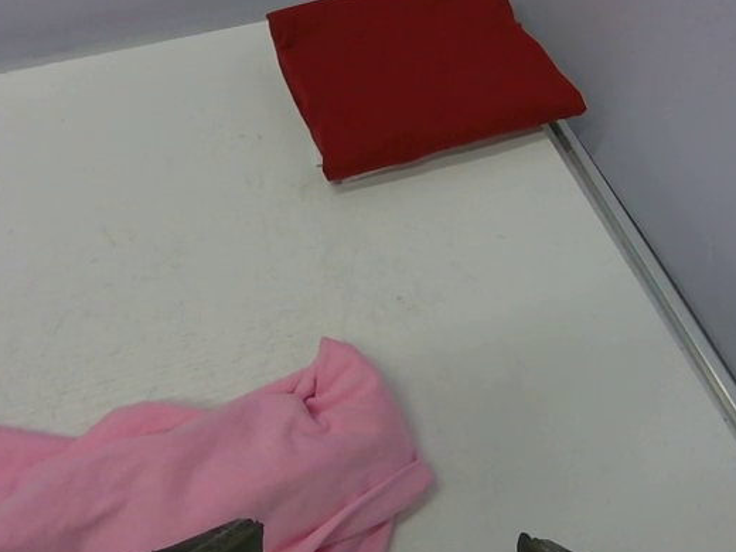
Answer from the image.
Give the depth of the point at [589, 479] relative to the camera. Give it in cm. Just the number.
34.5
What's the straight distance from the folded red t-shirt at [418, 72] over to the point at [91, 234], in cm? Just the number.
28.9
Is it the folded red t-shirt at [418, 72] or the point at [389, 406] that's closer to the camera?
point at [389, 406]
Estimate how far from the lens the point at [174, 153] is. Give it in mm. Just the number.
467
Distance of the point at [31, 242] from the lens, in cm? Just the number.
43.5
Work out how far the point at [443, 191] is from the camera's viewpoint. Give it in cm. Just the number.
44.1
